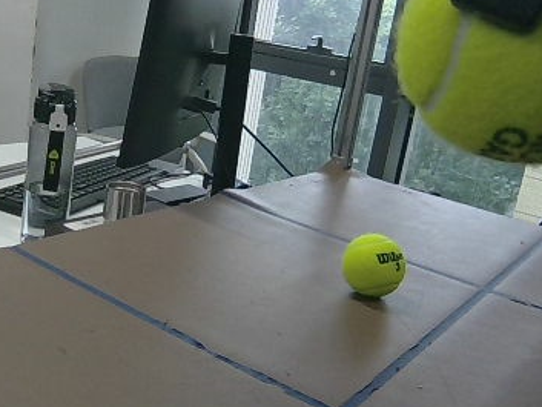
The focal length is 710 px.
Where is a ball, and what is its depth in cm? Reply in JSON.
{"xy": [376, 266], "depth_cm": 75.3}
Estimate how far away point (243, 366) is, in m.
0.599
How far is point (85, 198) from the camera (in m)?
1.261
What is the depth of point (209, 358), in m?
0.603
